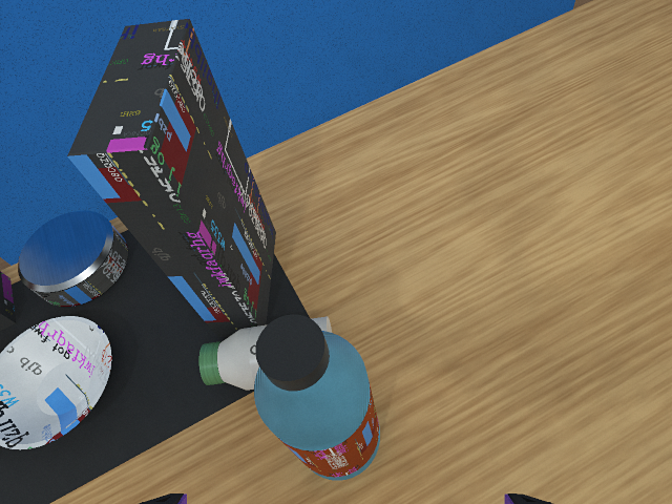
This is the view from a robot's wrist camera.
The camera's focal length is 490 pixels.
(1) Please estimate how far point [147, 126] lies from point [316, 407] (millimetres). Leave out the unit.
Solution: 150
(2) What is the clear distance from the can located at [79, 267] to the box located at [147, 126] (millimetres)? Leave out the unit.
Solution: 96
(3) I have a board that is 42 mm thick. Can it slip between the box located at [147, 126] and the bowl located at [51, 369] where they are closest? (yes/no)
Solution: Yes
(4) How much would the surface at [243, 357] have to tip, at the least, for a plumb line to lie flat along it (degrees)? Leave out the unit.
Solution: 70
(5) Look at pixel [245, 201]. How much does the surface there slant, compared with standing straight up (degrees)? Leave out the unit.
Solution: 0
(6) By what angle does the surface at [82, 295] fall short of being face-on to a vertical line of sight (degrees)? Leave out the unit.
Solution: 90
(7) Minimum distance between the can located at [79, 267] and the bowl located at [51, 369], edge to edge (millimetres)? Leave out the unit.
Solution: 22
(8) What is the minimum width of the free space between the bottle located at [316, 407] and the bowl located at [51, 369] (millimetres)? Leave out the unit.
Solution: 140
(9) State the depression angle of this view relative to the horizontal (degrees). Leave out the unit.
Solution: 56
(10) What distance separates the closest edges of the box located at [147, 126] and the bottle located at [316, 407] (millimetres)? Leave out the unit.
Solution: 67
